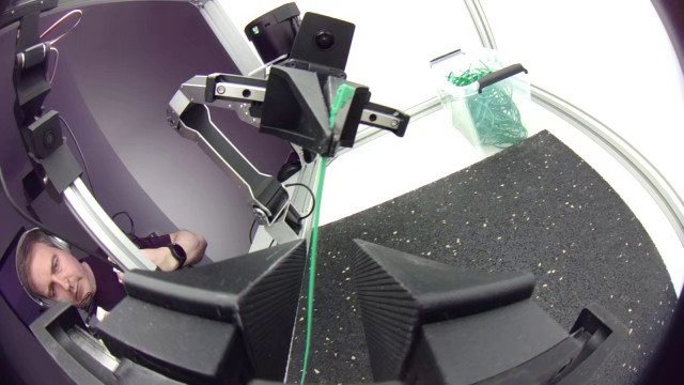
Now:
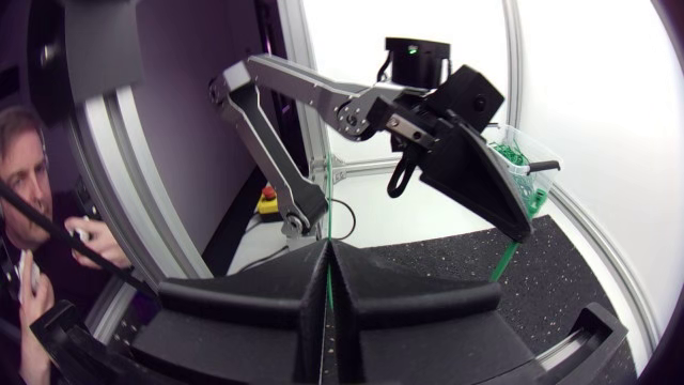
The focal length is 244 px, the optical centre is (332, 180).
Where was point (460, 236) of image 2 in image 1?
[434, 183]
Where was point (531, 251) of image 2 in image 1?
[522, 180]
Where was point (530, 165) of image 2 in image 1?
[481, 80]
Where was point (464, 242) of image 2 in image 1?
[438, 188]
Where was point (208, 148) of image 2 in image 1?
hidden
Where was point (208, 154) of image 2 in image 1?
hidden
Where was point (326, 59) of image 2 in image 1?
hidden
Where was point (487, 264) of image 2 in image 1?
[463, 208]
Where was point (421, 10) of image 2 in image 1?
out of view
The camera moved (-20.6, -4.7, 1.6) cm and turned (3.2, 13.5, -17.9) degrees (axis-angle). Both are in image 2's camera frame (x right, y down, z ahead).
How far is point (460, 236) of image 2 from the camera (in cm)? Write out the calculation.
In image 1: (434, 183)
Lens distortion: too large to triangulate
Estimated depth: about 47.7 cm
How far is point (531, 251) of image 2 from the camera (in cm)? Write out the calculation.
In image 1: (522, 180)
Lens distortion: too large to triangulate
Estimated depth: about 37.9 cm
